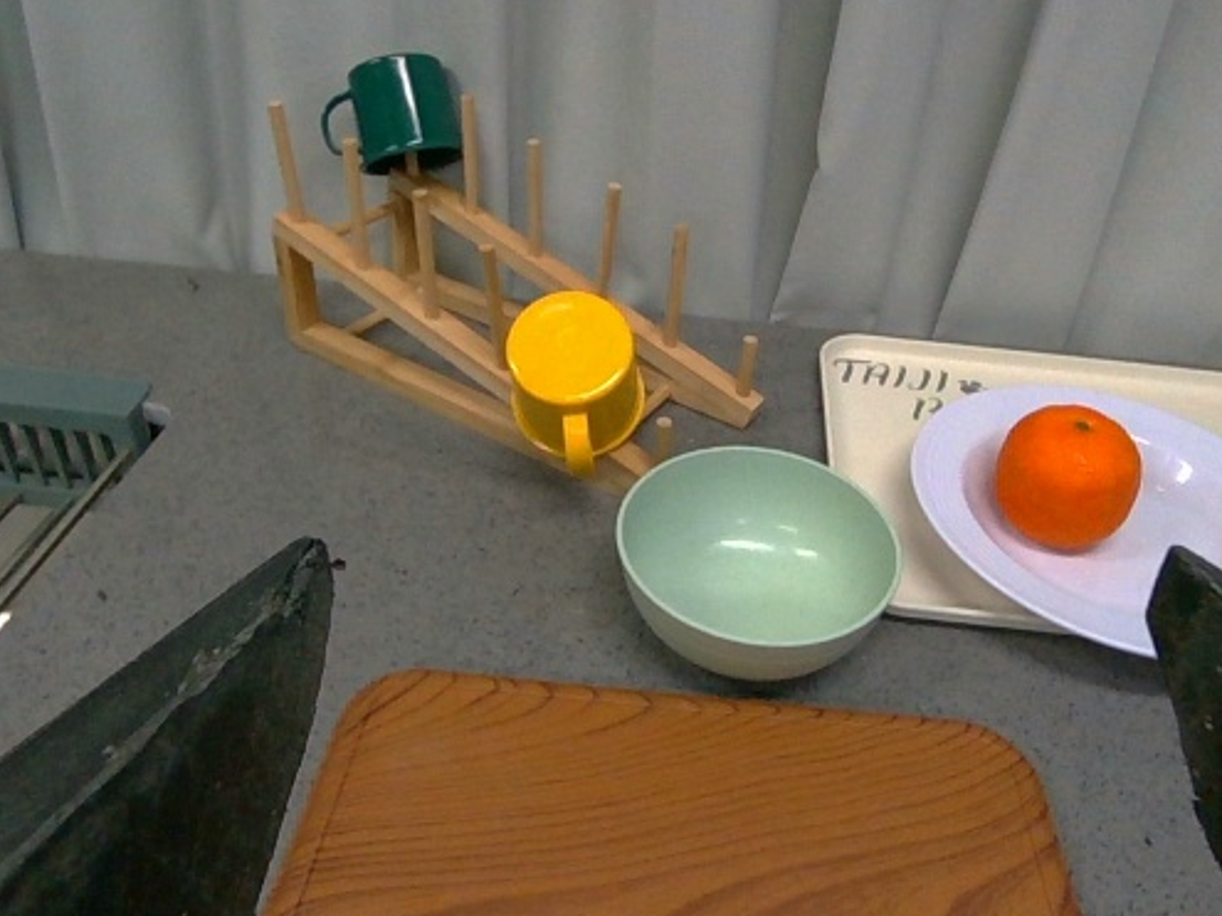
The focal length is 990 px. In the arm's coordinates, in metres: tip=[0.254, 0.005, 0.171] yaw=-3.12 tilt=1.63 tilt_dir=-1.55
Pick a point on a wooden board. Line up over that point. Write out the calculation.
Wooden board: at (502, 825)
Going straight down, the gripper lands: below the picture
Error right in the picture ≈ -0.057 m
Error up in the picture ≈ 0.188 m
Picture right, in the arm's axes = (cos(yaw), sin(yaw)) = (cos(-3.12), sin(-3.12)) = (-1.000, -0.022)
Picture up, in the arm's axes = (-sin(yaw), cos(yaw)) = (0.022, -1.000)
Move = error right * picture right + error up * picture up = -0.057 * (-1.000, -0.022) + 0.188 * (0.022, -1.000) = (0.061, -0.187) m
New position = tip + move = (0.254, 0.005) + (0.061, -0.187) = (0.315, -0.182) m
Distance to move = sqrt(0.061^2 + (-0.187)^2) = 0.197 m
Lined up already (within 0.02 m)? 0.197 >= 0.02, so no
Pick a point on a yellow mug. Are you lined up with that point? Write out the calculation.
Yellow mug: at (578, 393)
Going straight down, the gripper lands: below the picture
Error right in the picture ≈ -0.036 m
Error up in the picture ≈ 0.369 m
Picture right, in the arm's axes = (cos(yaw), sin(yaw)) = (cos(-3.12), sin(-3.12)) = (-1.000, -0.022)
Picture up, in the arm's axes = (-sin(yaw), cos(yaw)) = (0.022, -1.000)
Move = error right * picture right + error up * picture up = -0.036 * (-1.000, -0.022) + 0.369 * (0.022, -1.000) = (0.044, -0.368) m
New position = tip + move = (0.254, 0.005) + (0.044, -0.368) = (0.298, -0.363) m
Distance to move = sqrt(0.044^2 + (-0.368)^2) = 0.371 m
Lined up (within 0.02 m)? 0.371 >= 0.02, so no
